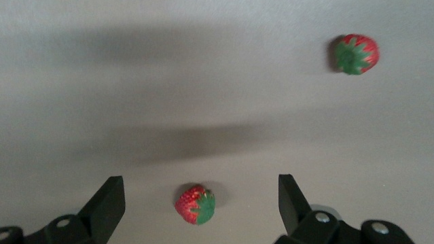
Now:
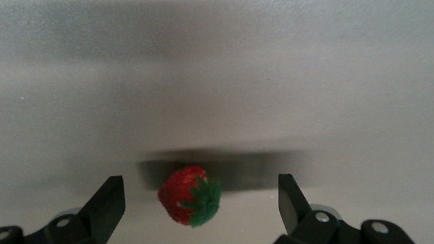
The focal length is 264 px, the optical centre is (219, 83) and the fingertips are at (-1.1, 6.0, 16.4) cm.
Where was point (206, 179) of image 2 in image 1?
[206, 195]
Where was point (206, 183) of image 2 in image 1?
[207, 197]
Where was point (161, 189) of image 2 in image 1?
[178, 202]
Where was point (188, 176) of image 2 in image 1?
[194, 193]
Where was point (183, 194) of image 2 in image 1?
[191, 204]
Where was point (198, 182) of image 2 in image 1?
[201, 197]
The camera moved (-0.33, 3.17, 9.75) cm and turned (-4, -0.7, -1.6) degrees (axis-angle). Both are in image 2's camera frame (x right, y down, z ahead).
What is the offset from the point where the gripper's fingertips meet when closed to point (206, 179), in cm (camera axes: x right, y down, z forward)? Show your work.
Match in image 1: (206, 195)
Lens distortion: small
Corrected for the turn = (206, 195) rotated by (4, 0.7, 1.6) degrees = (207, 173)
Shift in y = 173 - 179 = -6 px, too small to triangulate
Depth: about 14.7 cm
Right of the camera = (x - centre x) * depth / focal length = (206 - 219) * 14.7 / 264 = -0.7 cm
Down from the camera = (y - centre y) * depth / focal length = (179 - 83) * 14.7 / 264 = 5.3 cm
From the fingertips = (right, down, depth) - fingertips = (-0.7, 5.3, 14.7) - (-1.1, 6.0, 16.4) = (0.4, -0.7, -1.7) cm
If I closed now, would that point be between the fingertips? yes
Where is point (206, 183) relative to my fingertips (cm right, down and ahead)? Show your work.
Match in image 1: (207, 197)
Lens distortion: small
Corrected for the turn = (207, 197) rotated by (4, 0.7, 1.6) degrees = (208, 175)
Shift in y = 175 - 183 = -8 px, too small to triangulate
Depth: about 14.6 cm
Right of the camera = (x - centre x) * depth / focal length = (206 - 219) * 14.6 / 264 = -0.7 cm
Down from the camera = (y - centre y) * depth / focal length = (183 - 83) * 14.6 / 264 = 5.5 cm
From the fingertips = (right, down, depth) - fingertips = (-0.7, 5.5, 14.6) - (-1.1, 6.0, 16.4) = (0.4, -0.5, -1.8) cm
If I closed now, would that point be between the fingertips? yes
